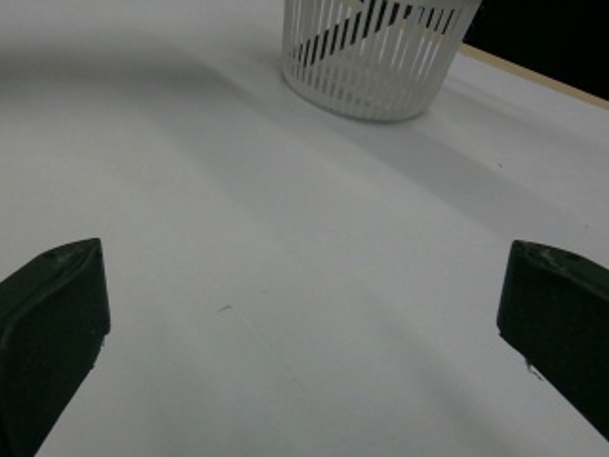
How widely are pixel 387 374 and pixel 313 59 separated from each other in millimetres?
230

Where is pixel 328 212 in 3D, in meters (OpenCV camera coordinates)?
(0.013, -0.009, 0.233)

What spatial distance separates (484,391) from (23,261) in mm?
203

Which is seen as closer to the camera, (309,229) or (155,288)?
(155,288)

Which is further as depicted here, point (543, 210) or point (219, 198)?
point (543, 210)

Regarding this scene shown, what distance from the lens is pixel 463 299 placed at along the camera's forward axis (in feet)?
0.66

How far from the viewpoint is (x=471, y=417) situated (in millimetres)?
159

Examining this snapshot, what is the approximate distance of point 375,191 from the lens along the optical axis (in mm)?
254

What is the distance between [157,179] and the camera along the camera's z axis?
0.23 m

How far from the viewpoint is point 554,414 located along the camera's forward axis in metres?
0.17

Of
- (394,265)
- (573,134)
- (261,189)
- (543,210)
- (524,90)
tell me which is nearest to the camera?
(394,265)

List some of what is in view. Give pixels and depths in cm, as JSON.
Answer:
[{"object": "basket", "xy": [375, 58], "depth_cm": 28.4}]

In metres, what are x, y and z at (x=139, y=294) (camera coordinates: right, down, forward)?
(-0.072, 0.029, 0.175)

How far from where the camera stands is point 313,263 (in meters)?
0.20

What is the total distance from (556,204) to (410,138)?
102 millimetres

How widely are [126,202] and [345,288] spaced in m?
0.12

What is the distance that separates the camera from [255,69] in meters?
0.36

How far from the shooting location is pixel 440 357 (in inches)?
6.93
